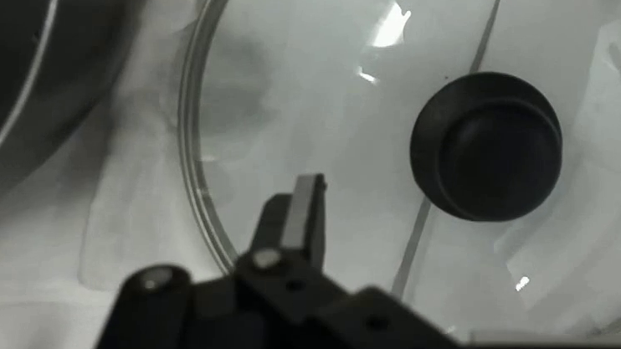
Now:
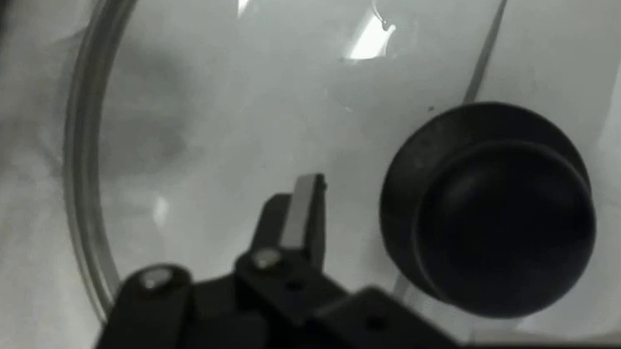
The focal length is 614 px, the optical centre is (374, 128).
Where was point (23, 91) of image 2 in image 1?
[149, 70]
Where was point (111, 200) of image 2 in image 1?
[209, 149]
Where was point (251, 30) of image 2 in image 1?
[310, 21]
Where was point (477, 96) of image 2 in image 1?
[480, 67]
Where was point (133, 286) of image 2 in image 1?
on the gripper
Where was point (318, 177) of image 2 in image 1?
on the gripper
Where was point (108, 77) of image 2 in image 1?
[209, 58]
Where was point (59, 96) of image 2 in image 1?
[174, 73]
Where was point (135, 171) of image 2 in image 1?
[228, 127]
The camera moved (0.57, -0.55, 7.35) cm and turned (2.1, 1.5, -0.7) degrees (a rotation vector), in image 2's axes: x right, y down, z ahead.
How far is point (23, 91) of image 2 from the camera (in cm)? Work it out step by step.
Same point in image 1: (149, 70)
Lens distortion: small
Corrected for the turn = (149, 70) rotated by (-2.1, -1.5, 0.7) degrees = (132, 89)
Parallax in x = 132 - 23 = 109 px
Pixels from centre = 132 - 374 = -242 px
Depth = (focal length * move right - pixels from centre * move ahead) / parallax = (614 * 0.57 - (-242) * 7.35) / 109 = (349.98 - (-1778.7)) / 109 = 2128.68 / 109 = 19.5 cm
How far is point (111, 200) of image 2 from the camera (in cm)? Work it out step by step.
Same point in image 1: (209, 149)
Lens distortion: small
Corrected for the turn = (209, 149) rotated by (-2.1, -1.5, 0.7) degrees = (191, 170)
Parallax in x = 191 - 111 = 80 px
Pixels from centre = 191 - 374 = -183 px
Depth = (focal length * move right - pixels from centre * move ahead) / parallax = (614 * 0.57 - (-183) * 7.35) / 80 = (349.98 - (-1345.05)) / 80 = 1695.03 / 80 = 21.2 cm
